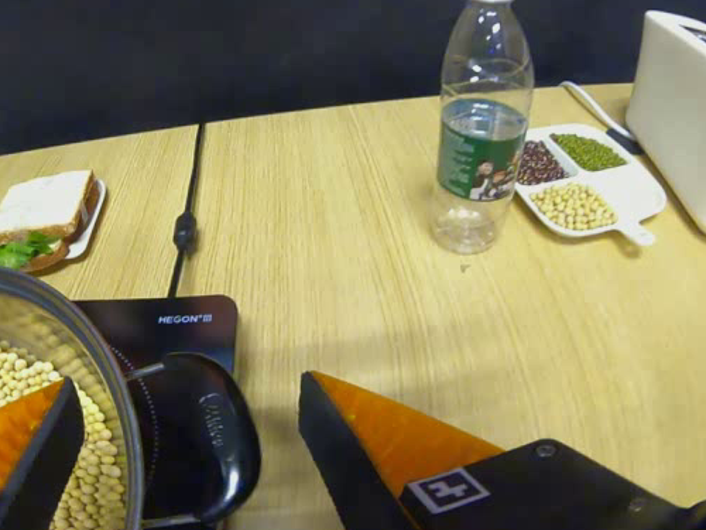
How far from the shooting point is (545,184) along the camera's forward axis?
372mm

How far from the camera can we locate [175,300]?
0.260 metres

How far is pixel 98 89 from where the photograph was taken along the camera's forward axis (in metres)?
0.474

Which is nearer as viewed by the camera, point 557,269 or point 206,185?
point 557,269

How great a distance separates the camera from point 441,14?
1.612 feet

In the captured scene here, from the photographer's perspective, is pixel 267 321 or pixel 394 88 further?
pixel 394 88

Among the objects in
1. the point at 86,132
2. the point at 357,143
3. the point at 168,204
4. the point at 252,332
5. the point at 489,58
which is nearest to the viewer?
the point at 489,58

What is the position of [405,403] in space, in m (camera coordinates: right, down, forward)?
(0.037, 0.092, 0.261)

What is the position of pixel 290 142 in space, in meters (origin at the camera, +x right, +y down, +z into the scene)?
(-0.064, -0.149, 0.471)

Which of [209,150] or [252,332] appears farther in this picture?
[209,150]

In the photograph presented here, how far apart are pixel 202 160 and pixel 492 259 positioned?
0.316 metres

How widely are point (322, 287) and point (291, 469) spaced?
148 millimetres

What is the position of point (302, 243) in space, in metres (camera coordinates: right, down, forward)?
(-0.040, -0.019, 0.360)

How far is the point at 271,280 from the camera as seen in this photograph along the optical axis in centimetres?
33.1

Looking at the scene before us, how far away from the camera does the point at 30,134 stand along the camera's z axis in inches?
19.45

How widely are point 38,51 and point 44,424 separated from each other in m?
0.555

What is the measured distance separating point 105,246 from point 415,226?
267 millimetres

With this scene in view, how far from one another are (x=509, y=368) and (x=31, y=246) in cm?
37.3

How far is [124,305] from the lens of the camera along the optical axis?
253 mm

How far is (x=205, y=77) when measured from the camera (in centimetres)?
49.9

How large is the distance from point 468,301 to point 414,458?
217 millimetres

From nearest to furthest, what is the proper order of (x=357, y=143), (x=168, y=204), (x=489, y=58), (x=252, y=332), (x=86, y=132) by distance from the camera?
(x=489, y=58)
(x=252, y=332)
(x=168, y=204)
(x=357, y=143)
(x=86, y=132)

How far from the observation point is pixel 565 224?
33.7 centimetres
